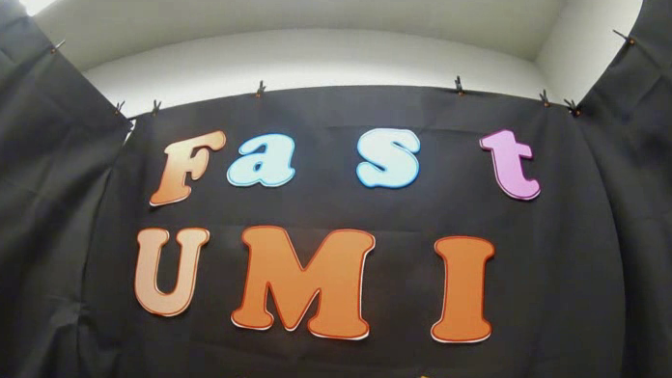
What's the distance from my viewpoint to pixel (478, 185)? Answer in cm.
88 cm

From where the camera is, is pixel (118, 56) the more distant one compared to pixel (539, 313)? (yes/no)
yes

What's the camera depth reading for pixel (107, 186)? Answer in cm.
114 cm

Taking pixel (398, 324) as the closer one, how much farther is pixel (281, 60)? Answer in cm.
135 cm

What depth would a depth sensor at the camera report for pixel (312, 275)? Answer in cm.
78 cm

